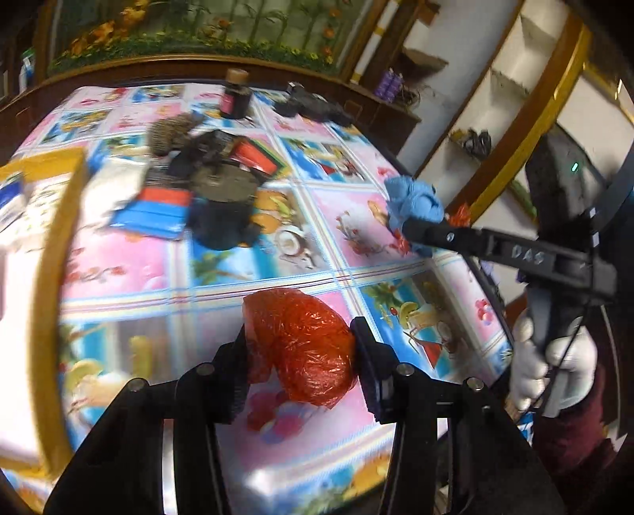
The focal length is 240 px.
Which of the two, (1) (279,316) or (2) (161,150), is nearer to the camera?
(1) (279,316)

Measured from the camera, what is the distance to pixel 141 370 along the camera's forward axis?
127 mm

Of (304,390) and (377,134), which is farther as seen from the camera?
(377,134)

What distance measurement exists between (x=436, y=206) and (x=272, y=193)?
0.593 feet

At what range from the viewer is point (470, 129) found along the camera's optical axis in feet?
3.197

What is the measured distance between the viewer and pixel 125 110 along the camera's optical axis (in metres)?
0.306

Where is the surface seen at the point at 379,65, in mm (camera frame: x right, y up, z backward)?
(475, 1245, -1147)

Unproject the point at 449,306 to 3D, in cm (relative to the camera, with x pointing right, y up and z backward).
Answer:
(18.2, -5.9, -26.7)

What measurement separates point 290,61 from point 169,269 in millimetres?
1380

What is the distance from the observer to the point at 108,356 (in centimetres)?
12.1

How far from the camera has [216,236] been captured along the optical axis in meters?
0.194

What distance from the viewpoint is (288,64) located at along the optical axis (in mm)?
1023

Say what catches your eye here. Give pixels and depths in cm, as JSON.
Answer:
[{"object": "crumpled red plastic bag", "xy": [303, 345], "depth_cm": 9.3}]

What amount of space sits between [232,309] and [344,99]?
4.924 feet

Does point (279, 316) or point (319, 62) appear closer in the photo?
point (279, 316)

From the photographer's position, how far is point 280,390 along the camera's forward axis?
156 mm

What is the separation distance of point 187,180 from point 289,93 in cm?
52.4

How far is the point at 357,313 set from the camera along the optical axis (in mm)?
218
